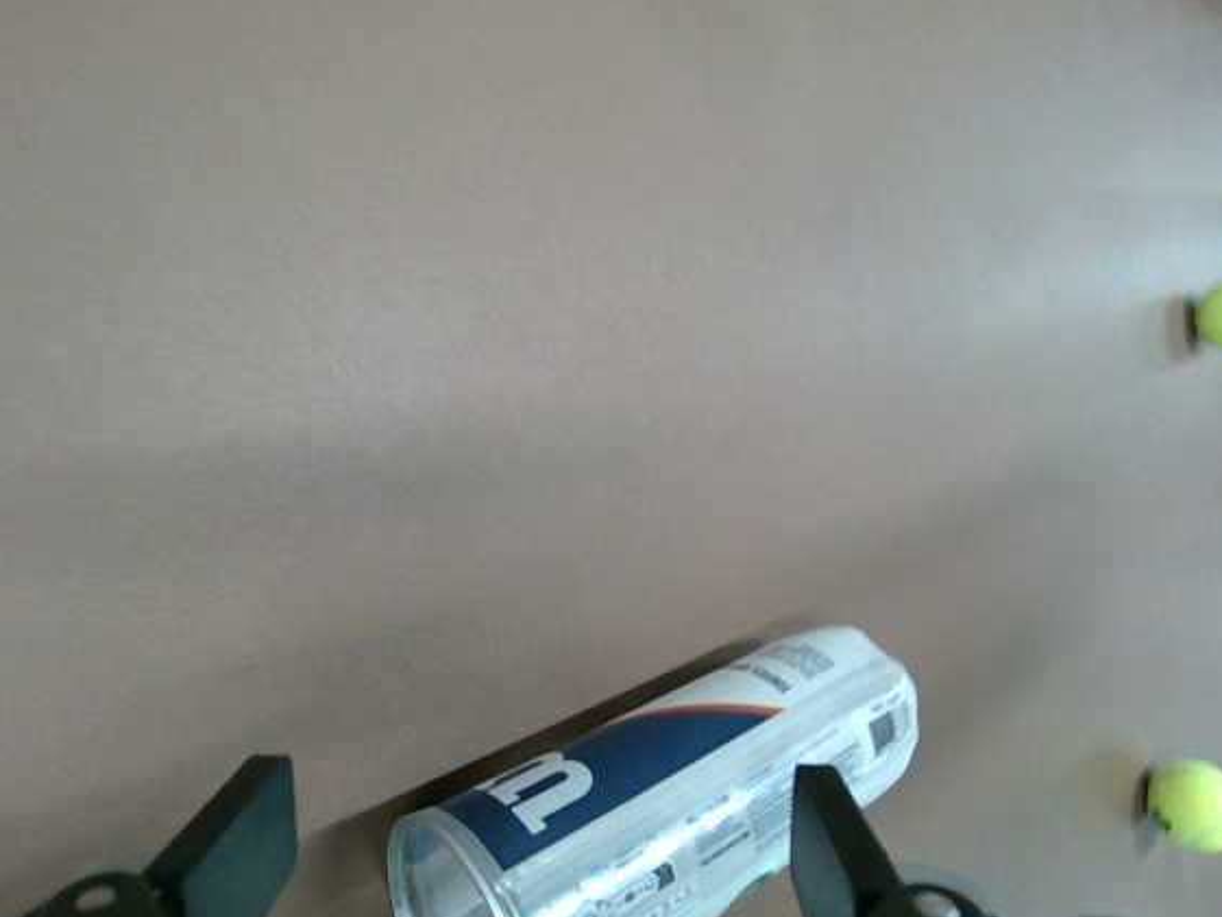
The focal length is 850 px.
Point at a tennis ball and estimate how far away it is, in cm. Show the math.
Position in the image: (1196, 807)
Edge pixels: (1196, 761), (1196, 850)
Size in the image = 850 - 761 = 89 px
Physical size ≈ 6.9 cm
Distance = focal length * physical size / size in the image = 850 * 6.9 / 89 = 65.9 cm
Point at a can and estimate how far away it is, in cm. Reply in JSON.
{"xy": [543, 885], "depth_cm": 23.3}
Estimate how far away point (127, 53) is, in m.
0.228
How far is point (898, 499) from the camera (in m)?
0.467
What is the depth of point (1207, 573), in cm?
81.6
